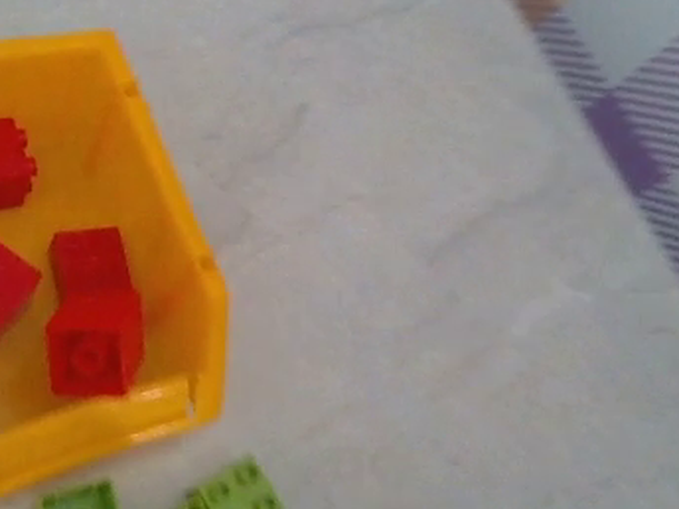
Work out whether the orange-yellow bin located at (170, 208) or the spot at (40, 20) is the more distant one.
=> spot at (40, 20)
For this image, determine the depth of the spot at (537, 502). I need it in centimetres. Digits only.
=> 44.8
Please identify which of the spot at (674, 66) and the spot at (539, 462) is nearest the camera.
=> spot at (539, 462)
